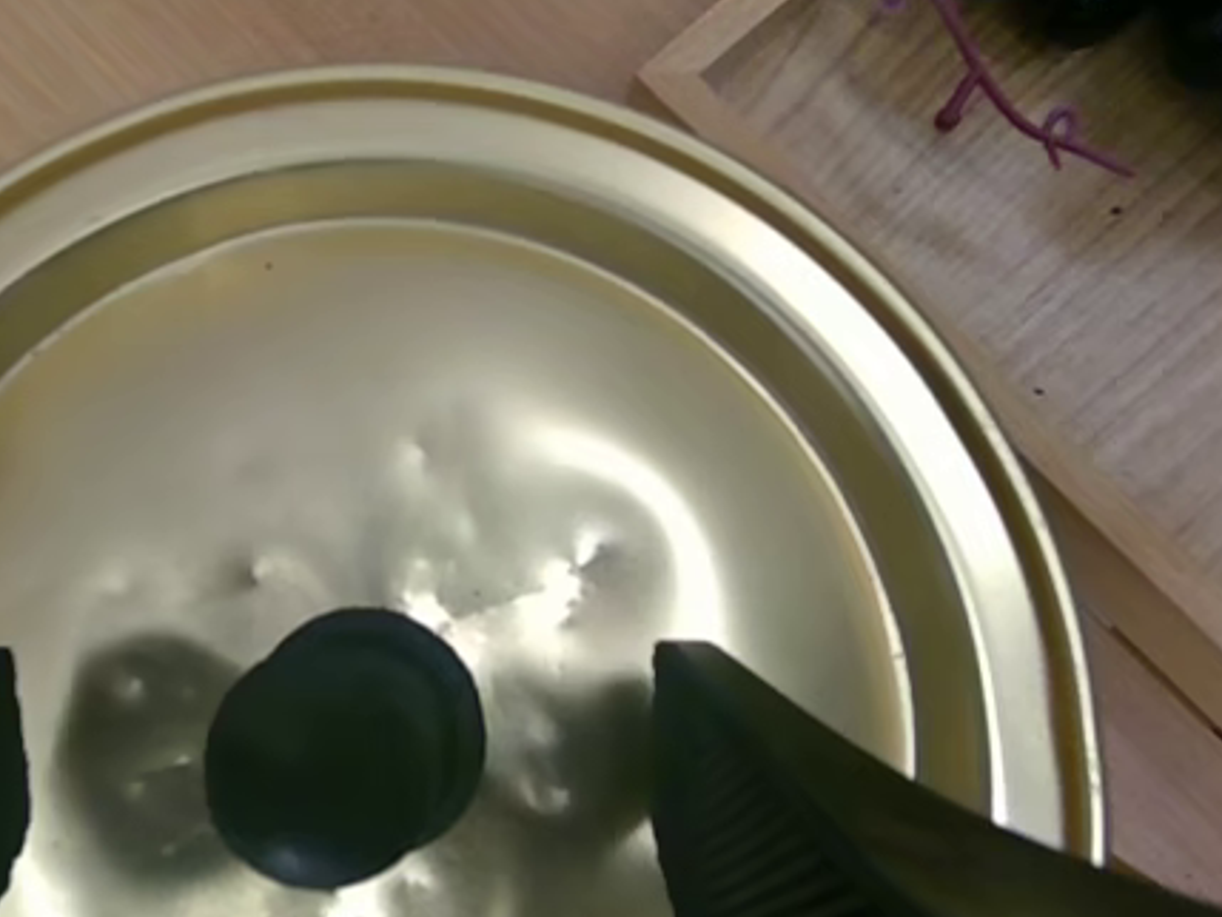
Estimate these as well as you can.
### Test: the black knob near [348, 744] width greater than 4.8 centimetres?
no

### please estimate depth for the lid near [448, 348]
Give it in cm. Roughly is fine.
14 centimetres

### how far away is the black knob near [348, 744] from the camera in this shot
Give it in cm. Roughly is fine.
10 centimetres

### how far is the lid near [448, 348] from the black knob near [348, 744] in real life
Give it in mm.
56 millimetres

